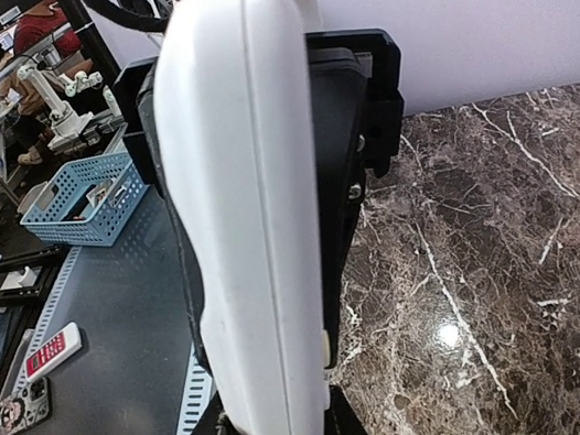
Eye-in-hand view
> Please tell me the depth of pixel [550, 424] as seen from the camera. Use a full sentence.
The z-distance from the camera to pixel [550, 424] is 26.6 cm.
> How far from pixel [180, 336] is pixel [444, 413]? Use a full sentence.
The vector from pixel [444, 413] to pixel [180, 336] has a length of 34.5 cm.
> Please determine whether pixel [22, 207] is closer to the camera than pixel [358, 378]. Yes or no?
no
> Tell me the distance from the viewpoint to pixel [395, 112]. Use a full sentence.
The range from the camera to pixel [395, 112] is 12.4 cm.
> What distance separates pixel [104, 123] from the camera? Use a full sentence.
From the lens, pixel [104, 123] is about 113.6 cm away.
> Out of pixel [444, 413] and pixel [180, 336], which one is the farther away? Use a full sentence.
In this photo, of pixel [444, 413] and pixel [180, 336], the more distant one is pixel [180, 336].
